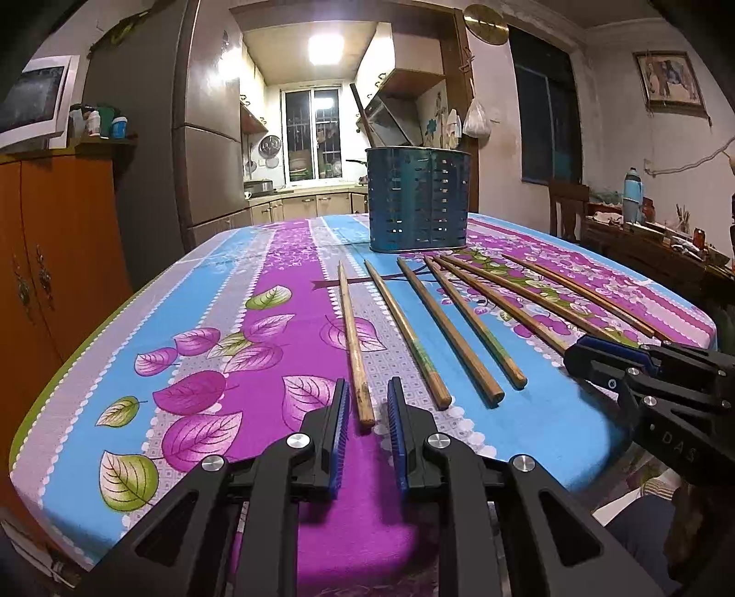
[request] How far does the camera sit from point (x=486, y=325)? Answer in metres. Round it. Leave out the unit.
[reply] 0.19
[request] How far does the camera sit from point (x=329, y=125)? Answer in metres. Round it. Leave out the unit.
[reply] 3.06
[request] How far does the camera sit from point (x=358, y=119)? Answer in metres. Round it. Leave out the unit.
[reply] 2.82
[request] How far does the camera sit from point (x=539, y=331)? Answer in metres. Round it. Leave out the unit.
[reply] 0.17
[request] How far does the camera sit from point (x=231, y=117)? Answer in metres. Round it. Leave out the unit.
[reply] 0.93
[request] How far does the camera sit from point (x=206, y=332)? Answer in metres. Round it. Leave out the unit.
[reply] 0.19
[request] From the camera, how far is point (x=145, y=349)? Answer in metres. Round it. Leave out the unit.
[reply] 0.17
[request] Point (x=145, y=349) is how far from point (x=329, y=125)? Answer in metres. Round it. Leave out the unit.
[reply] 3.81
